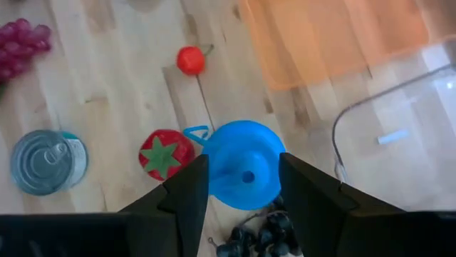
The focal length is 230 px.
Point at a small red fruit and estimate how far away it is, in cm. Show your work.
Location: (190, 56)
Edges: (190, 46), (190, 75)
Apparent span = 75 - 46 = 29 px
Physical span ~ 3.6 cm
Distance from the camera = focal length * physical span / apparent span = 230 * 3.6 / 29 = 28.6 cm
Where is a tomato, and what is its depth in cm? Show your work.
Location: (167, 152)
Edges: (144, 169), (185, 136)
Apparent span = sqrt((185 - 144)**2 + (169 - 136)**2) = 53 px
Physical span ~ 5.9 cm
Distance from the camera = focal length * physical span / apparent span = 230 * 5.9 / 53 = 25.6 cm
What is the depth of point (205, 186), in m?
0.093
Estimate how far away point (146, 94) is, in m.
0.331
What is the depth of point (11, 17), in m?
0.347
